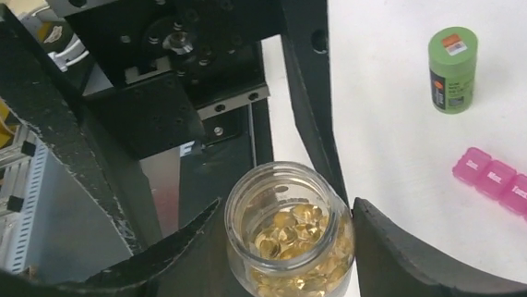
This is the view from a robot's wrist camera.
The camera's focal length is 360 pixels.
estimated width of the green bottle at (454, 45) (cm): 4.5
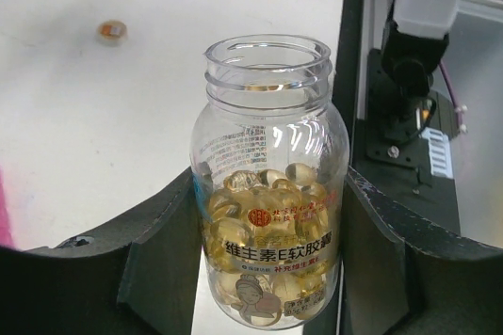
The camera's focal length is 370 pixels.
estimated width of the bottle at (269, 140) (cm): 4.7
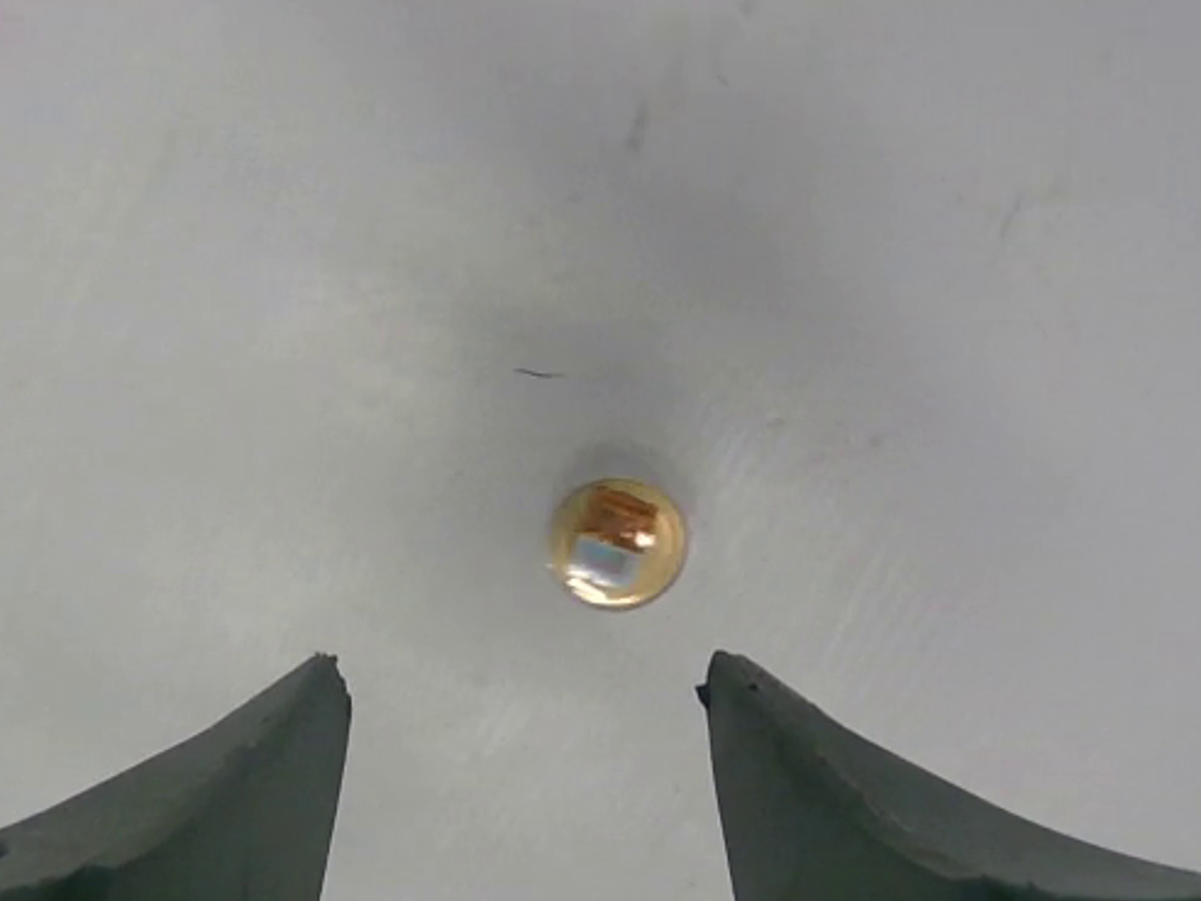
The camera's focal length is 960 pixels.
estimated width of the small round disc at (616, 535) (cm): 3.7
